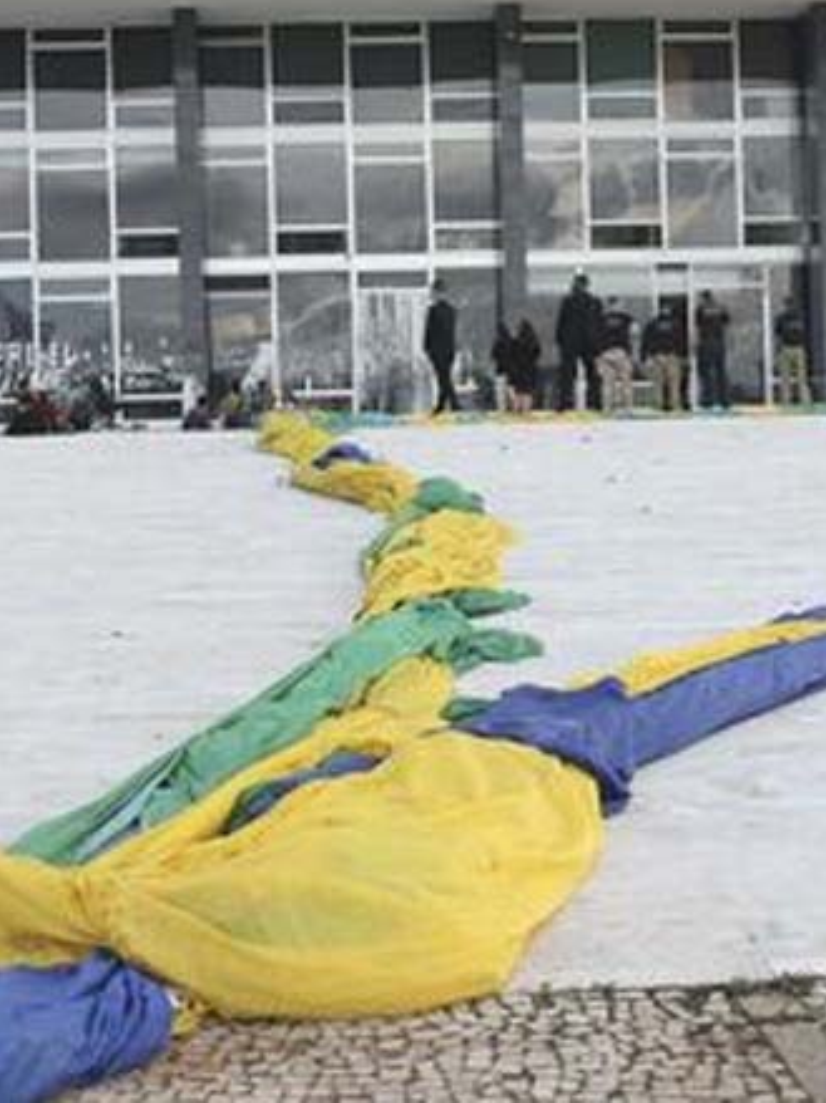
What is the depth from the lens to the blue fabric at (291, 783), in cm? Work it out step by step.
Opposite edges: (221, 828), (384, 756)
True size across the line of sight ≈ 43.6 cm
Apparent size = sqrt((384 - 221)^2 + (828 - 756)^2) = 178 px
Focal length ≈ 1870 px
Depth = focal length * true size / apparent size = 1870 * 43.6 / 178 = 458.0 cm
